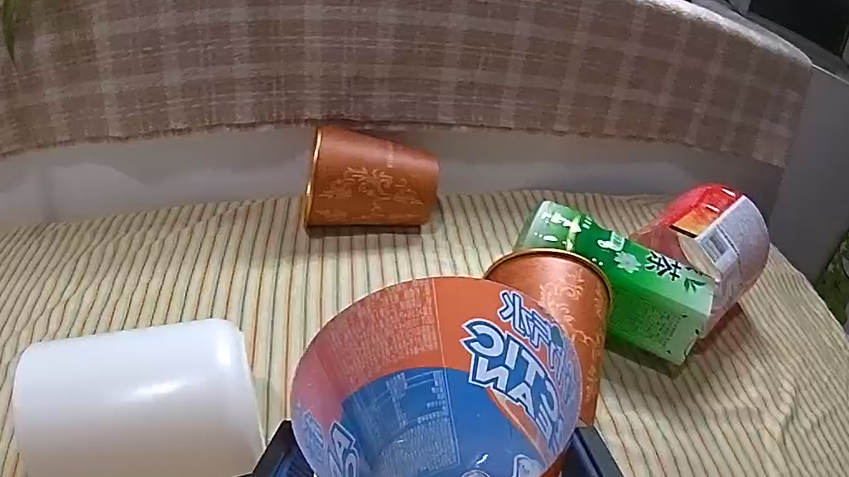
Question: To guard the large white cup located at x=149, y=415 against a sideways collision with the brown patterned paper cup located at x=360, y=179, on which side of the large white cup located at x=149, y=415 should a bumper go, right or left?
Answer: right

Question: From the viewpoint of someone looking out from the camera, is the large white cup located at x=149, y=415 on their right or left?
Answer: left

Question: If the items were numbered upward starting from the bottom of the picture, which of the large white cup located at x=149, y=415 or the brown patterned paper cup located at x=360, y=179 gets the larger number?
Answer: the brown patterned paper cup

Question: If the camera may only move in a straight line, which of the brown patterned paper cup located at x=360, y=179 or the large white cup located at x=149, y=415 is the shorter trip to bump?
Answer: the large white cup

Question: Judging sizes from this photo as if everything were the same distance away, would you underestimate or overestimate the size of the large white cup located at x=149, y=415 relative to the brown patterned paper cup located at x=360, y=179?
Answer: overestimate

